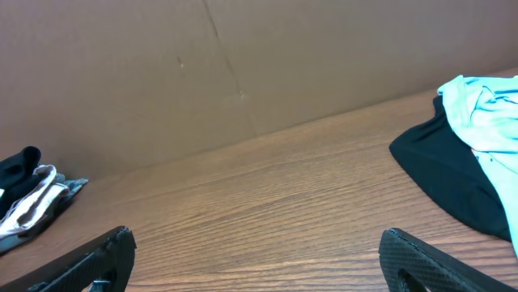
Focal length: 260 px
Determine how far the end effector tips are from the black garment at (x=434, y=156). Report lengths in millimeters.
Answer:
About 356mm straight-line.
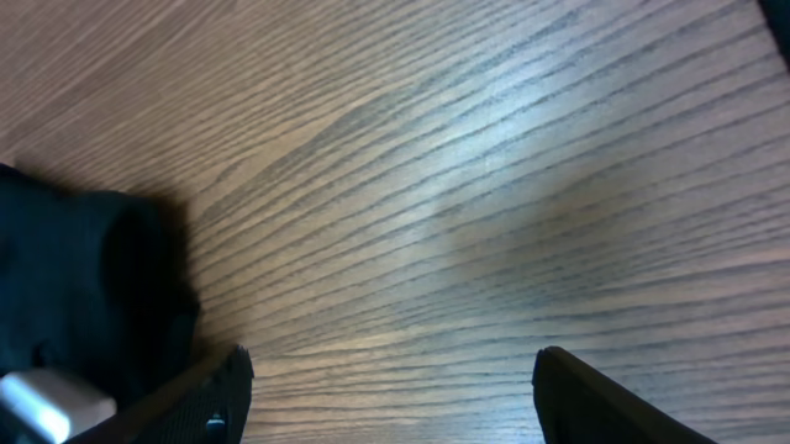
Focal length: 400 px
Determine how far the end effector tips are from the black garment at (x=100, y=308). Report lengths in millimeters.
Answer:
About 215mm straight-line.
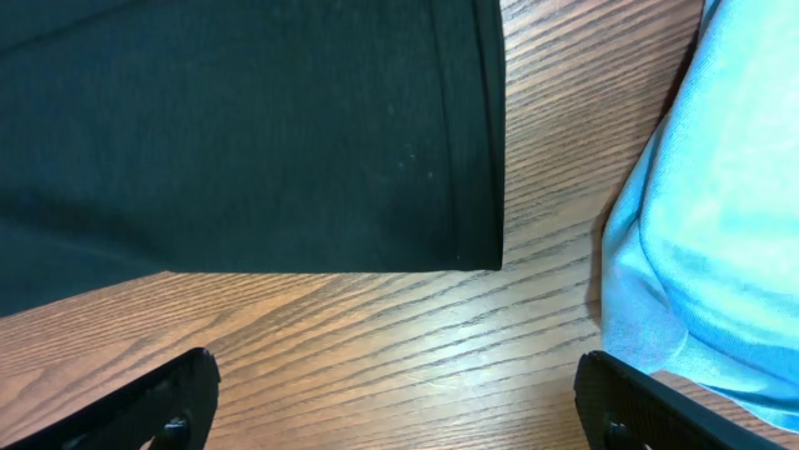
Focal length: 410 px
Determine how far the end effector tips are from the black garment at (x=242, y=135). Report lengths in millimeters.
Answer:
About 161mm straight-line.
